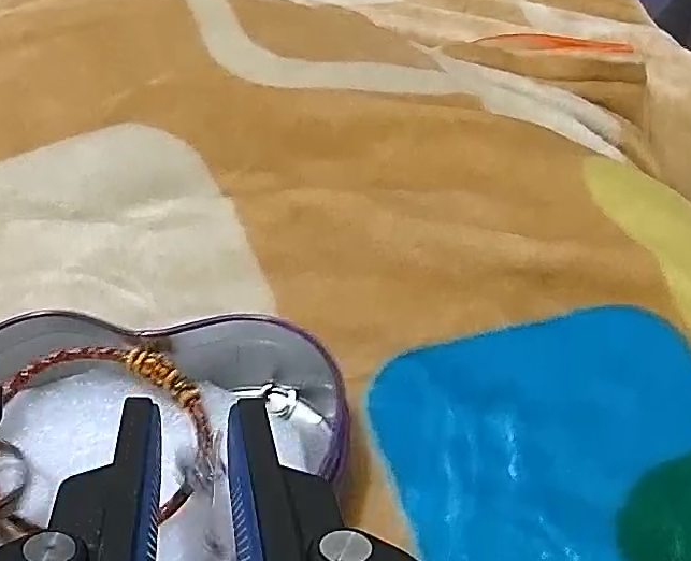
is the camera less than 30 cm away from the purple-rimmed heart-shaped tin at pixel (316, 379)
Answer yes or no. Yes.
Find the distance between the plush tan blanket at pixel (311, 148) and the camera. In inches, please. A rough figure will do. 10 in.
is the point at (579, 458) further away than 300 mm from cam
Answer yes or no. No.
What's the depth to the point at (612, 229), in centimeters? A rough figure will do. 22 cm.
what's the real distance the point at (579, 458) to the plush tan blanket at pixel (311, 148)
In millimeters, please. 147 mm.
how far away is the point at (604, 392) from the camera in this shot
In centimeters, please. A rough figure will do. 18 cm.
